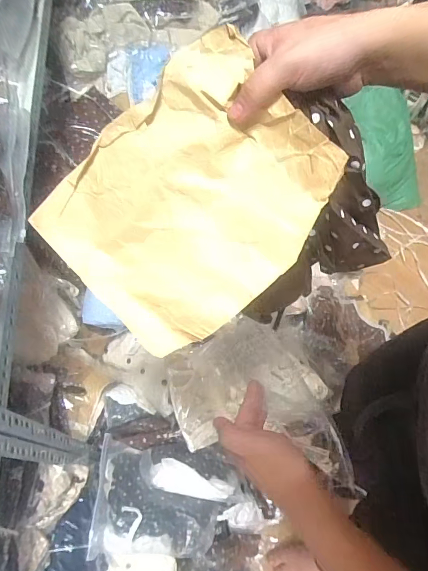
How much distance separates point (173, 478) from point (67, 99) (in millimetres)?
1135

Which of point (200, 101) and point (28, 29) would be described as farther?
point (28, 29)

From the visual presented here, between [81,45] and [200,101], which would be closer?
[200,101]

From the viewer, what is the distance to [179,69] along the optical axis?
30.9 centimetres

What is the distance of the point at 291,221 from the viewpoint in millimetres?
309

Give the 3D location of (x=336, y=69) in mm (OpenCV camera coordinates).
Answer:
(88, -154, 286)

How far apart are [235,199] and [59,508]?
704mm

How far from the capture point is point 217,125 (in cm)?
31.6

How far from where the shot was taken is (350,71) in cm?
29.5

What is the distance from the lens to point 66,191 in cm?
34.8

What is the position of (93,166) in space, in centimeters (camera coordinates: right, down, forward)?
(-10.2, -10.0, 33.9)

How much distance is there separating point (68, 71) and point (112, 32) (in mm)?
183

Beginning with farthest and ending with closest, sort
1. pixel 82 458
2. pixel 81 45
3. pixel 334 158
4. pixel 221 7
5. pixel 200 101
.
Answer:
pixel 221 7 > pixel 81 45 > pixel 82 458 > pixel 200 101 > pixel 334 158

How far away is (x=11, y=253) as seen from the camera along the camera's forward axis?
0.62m

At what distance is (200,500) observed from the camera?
0.91 m

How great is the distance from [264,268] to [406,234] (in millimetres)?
1386

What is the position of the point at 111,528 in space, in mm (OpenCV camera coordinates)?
(-206, 492, 813)

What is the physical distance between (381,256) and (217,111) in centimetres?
21.0

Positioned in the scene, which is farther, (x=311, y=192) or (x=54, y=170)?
(x=54, y=170)

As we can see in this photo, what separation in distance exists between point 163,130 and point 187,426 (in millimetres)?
787

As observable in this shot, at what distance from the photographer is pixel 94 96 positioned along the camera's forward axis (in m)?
1.25

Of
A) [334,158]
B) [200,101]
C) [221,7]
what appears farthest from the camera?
[221,7]

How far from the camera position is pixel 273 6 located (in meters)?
1.66
